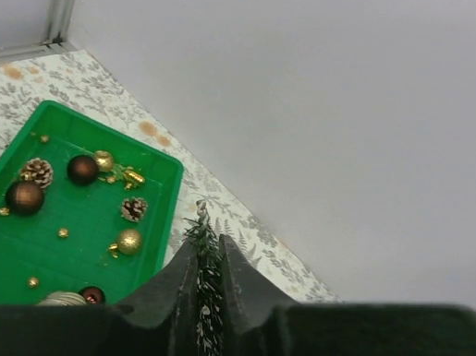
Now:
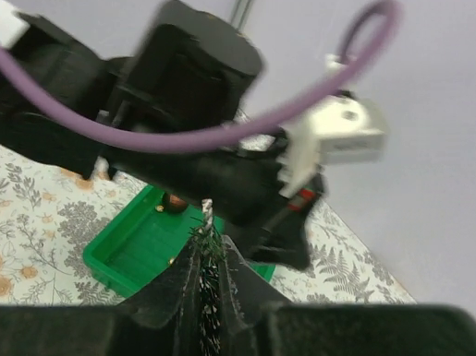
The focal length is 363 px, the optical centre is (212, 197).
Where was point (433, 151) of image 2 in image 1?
[311, 113]
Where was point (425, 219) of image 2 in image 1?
[305, 182]
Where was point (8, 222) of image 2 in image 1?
out of view
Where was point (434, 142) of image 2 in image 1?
[313, 104]
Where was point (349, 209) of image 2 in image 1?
[230, 174]
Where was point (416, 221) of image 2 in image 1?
[296, 184]
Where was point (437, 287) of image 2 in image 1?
[316, 243]
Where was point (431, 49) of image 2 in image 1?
[309, 0]
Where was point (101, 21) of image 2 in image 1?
out of view
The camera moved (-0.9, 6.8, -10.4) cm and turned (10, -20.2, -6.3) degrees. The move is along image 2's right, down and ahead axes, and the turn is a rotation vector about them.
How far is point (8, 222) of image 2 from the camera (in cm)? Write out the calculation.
Match in image 1: out of view, so can't triangulate
Estimated depth ≈ 54.2 cm
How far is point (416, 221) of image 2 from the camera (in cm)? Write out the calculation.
Match in image 1: (296, 184)
Lens distortion: small
Corrected for the turn = (296, 184) rotated by (-10, 20.2, 6.3) degrees = (449, 270)
Shift in y = 270 - 221 = 49 px
Pixels from centre = 270 - 197 = 73 px
Depth = (focal length · move down - pixels from centre · move ahead) / shift = (363 · 6.8 - 73 · (-10.4)) / 49 = (2468.4 - (-759.2)) / 49 = 3227.6 / 49 = 65.9 cm
